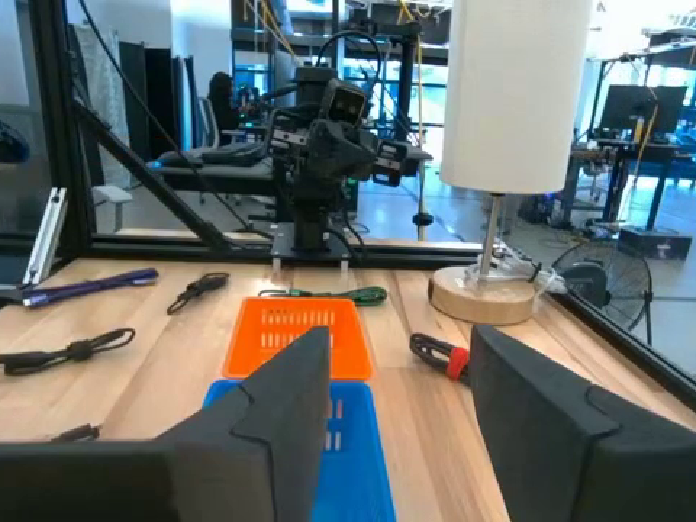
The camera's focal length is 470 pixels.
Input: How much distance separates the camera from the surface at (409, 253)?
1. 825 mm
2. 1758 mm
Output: 1
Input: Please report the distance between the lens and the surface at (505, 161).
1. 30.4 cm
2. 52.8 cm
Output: 2
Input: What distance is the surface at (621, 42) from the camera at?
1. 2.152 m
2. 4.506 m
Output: 2
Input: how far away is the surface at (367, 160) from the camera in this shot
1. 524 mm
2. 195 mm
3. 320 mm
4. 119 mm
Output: 1
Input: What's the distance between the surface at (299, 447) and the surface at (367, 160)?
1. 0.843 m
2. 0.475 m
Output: 2
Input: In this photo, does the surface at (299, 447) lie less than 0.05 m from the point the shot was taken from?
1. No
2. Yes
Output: 1
